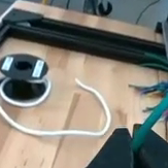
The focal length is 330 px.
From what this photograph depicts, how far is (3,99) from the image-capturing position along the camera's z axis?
441 millimetres

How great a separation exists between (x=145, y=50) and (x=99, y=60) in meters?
0.096

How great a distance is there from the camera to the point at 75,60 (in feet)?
1.845

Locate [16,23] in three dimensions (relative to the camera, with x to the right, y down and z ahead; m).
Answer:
(-0.117, -0.107, 0.595)

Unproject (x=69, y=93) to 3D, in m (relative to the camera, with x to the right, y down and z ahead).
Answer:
(-0.020, 0.013, 0.478)

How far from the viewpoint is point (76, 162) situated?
0.373 metres

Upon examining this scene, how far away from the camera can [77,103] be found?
0.463 m

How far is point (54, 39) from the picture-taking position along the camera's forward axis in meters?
0.584

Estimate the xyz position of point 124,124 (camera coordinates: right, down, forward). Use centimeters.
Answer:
(5.4, 5.3, 44.2)

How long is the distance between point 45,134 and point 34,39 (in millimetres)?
237

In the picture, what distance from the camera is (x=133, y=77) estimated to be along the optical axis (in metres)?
0.544

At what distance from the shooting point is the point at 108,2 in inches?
107.13

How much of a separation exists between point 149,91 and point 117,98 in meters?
0.061

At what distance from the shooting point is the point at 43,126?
0.413 meters

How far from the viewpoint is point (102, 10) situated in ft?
8.772

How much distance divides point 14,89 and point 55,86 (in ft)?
0.199
